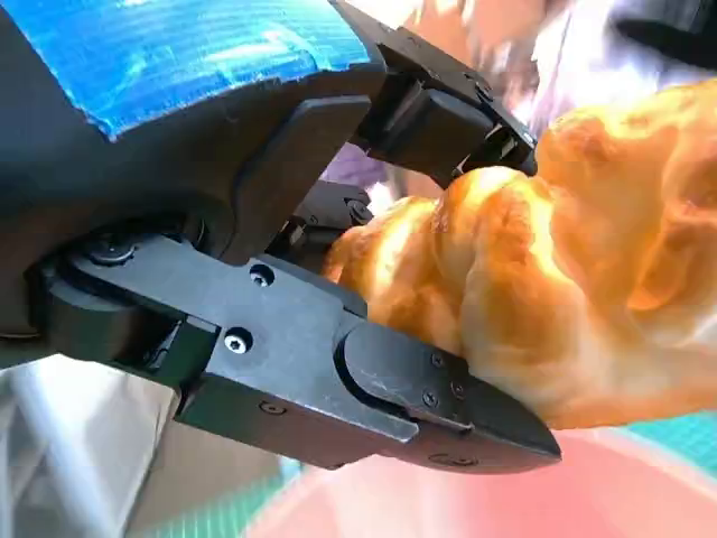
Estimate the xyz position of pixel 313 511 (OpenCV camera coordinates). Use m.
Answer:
(-0.021, 0.115, 0.209)

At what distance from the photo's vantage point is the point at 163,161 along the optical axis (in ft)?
0.19

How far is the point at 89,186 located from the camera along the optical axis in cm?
5.3

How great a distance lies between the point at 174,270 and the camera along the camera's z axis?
0.06 m

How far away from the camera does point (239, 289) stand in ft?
0.23

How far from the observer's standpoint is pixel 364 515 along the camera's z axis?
0.743 ft

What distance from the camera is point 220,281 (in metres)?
0.07

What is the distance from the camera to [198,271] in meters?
0.07

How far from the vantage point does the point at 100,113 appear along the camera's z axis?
1.99 inches

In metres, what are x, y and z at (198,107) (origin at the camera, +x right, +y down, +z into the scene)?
(-0.020, -0.021, 0.055)

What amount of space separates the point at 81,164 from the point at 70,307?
0.02m

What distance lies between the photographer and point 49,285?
57 mm

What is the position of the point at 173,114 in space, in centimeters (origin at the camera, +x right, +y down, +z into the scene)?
(-2.3, -1.9, 5.4)
